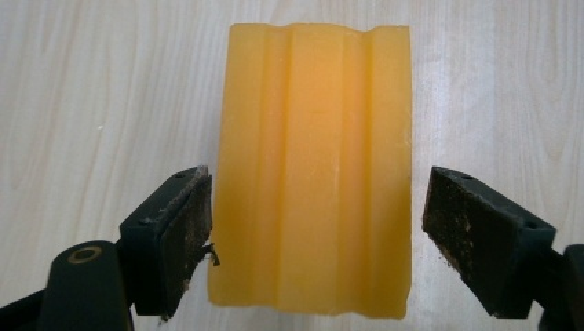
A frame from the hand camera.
The depth of point (x=15, y=291) is 19.4 cm.
In the depth comparison of point (x=267, y=127) and point (x=460, y=308), the closer one is point (x=267, y=127).
In terms of distance to the camera, between point (x=262, y=208) and point (x=506, y=181) the larger belongs to point (x=506, y=181).
From where the picture was taken, point (x=368, y=174) is about 10.6 cm away.
The scene depth at point (x=249, y=91) is 11.4 cm.
